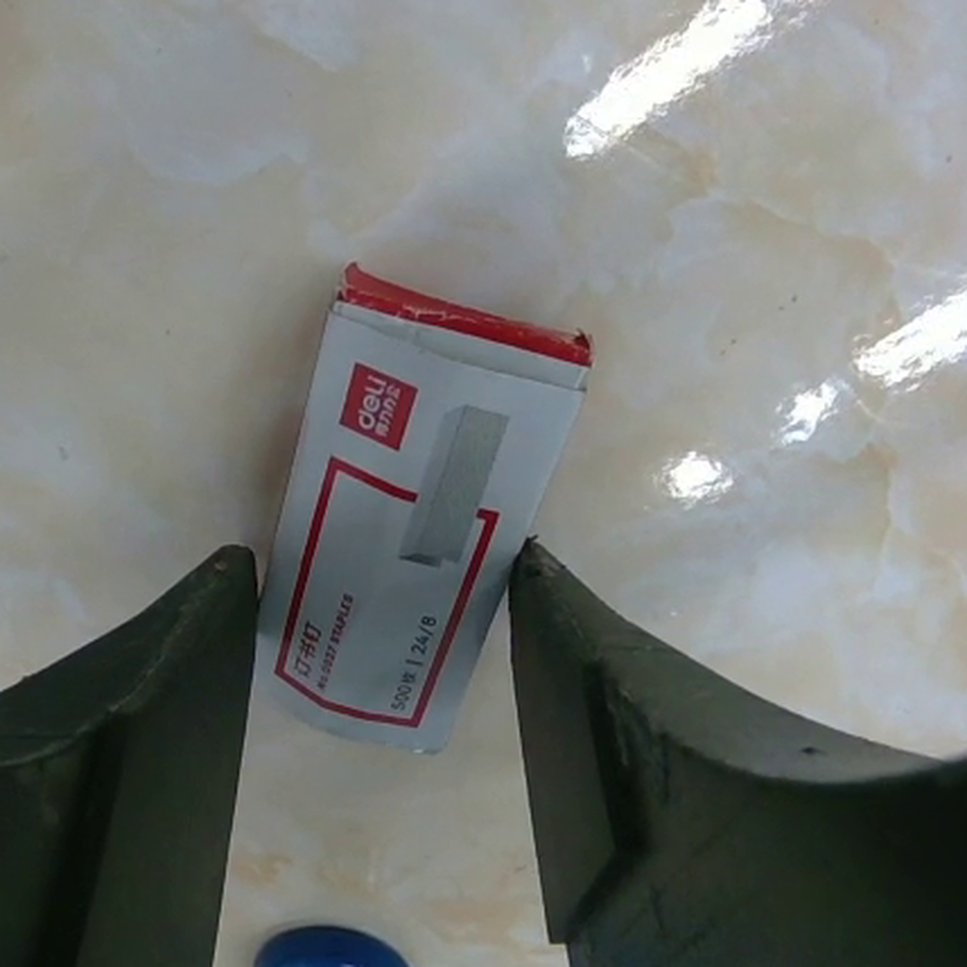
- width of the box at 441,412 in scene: 3.6 centimetres
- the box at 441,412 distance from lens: 12.3 centimetres
